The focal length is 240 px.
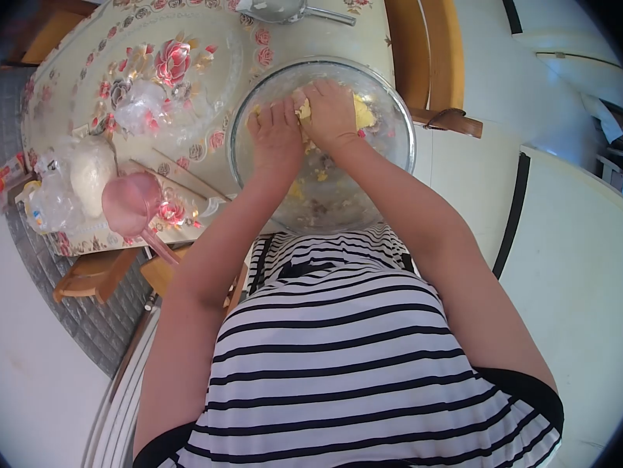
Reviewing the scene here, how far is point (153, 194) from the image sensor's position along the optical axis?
455 mm

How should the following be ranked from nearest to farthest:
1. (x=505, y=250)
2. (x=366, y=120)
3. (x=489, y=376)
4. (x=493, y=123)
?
(x=489, y=376) → (x=366, y=120) → (x=493, y=123) → (x=505, y=250)

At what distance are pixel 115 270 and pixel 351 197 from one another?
65.7 centimetres

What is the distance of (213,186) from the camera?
489mm

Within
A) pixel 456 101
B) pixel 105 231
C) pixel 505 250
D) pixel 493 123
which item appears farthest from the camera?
pixel 505 250

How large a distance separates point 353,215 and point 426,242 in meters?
0.210

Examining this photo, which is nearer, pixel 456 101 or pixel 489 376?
pixel 489 376

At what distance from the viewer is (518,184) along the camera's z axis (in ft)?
4.006

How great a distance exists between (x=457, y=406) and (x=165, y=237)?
665 millimetres

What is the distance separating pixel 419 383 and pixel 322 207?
17.08 inches

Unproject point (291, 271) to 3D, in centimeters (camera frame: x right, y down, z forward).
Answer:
(-2.8, 5.3, 33.3)

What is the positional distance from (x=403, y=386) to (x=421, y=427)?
0.036 meters

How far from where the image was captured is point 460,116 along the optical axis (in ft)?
0.935

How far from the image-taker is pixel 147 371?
0.559 ft

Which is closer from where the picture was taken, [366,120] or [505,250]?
[366,120]

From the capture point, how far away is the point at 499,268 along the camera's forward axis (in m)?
1.567

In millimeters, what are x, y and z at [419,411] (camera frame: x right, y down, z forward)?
(70, 111, 109)

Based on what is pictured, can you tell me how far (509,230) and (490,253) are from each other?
264mm

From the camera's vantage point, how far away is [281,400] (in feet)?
0.446

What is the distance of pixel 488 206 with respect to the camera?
1.365 meters

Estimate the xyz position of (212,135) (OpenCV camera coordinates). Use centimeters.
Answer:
(-20.6, -20.8, 44.1)

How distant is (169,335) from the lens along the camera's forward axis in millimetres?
198

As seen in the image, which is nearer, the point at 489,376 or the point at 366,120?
the point at 489,376
